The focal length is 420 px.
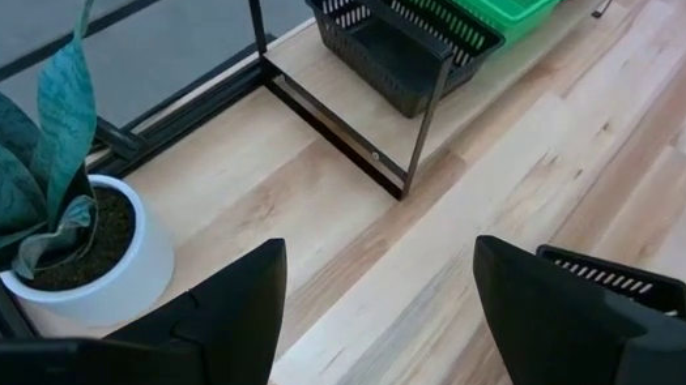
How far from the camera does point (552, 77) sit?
49.6cm

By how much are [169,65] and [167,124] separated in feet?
4.491

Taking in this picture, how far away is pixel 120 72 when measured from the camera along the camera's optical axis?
1.598 m

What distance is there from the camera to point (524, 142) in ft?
1.462

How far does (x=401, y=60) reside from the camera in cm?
42.7

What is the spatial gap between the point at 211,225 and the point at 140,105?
1334 millimetres

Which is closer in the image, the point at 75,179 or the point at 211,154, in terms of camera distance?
the point at 75,179

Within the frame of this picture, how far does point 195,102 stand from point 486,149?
1.001 ft

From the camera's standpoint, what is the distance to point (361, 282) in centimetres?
36.4

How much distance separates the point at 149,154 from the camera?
411mm

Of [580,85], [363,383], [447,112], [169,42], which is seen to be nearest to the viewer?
[363,383]

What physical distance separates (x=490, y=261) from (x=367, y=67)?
32.6 centimetres

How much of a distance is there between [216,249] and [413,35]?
0.242m

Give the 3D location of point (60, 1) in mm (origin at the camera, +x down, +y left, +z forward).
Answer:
(-822, 1216, 1780)

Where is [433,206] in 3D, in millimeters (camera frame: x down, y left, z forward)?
(13, -86, 403)

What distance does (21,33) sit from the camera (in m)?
1.681

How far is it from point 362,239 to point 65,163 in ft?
0.776

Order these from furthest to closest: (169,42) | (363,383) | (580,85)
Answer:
1. (169,42)
2. (580,85)
3. (363,383)

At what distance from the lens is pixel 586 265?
32.9 centimetres

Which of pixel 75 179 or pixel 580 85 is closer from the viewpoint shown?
pixel 75 179

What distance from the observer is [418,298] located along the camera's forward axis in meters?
0.360

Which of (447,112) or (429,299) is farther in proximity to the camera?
(447,112)

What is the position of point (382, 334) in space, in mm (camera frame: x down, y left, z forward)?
(115, -32, 344)
